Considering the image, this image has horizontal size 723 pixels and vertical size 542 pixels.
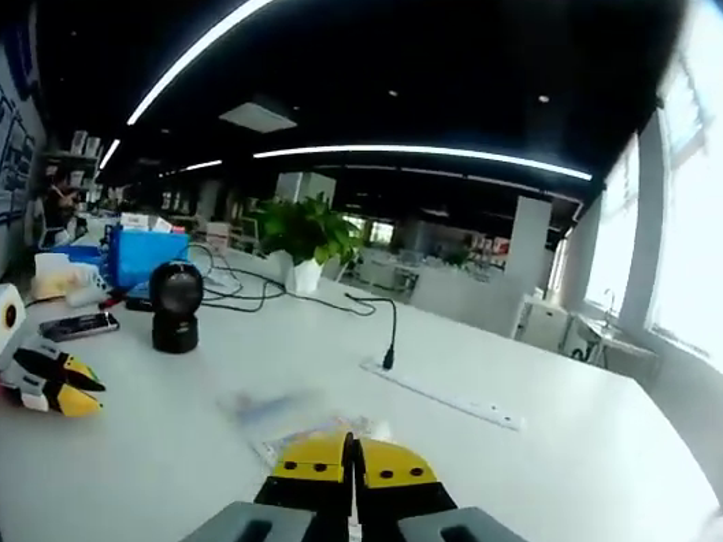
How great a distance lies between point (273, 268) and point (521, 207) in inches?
194.71

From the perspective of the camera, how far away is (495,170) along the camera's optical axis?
4229 mm

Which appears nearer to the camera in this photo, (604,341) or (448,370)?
(448,370)

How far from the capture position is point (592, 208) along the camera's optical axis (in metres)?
3.44

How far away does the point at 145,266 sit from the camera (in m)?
0.60

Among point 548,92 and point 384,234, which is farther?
point 384,234

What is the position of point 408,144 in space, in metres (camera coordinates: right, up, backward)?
(0.664, 1.821, -3.844)

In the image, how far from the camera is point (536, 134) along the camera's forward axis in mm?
2680

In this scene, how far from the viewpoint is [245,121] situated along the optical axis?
3785 mm

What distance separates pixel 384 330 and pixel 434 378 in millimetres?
244

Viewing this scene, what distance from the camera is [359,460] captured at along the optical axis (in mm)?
87

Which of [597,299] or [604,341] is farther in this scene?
[597,299]

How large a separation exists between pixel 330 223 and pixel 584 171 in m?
3.82

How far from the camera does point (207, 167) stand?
535.5 centimetres

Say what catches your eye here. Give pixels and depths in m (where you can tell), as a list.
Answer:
- blue box (144, 251): 0.589 m
- white table (555, 479): 0.218 m
- phone (77, 326)
- white power strip (440, 393): 0.429 m
- plant (308, 231): 0.875 m
- thin clear sheet packet (271, 446)

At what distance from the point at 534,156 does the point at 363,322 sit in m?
3.67

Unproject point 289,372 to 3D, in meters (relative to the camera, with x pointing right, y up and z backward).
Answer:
(-0.109, -0.153, -0.410)

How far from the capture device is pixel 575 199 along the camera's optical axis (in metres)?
3.92
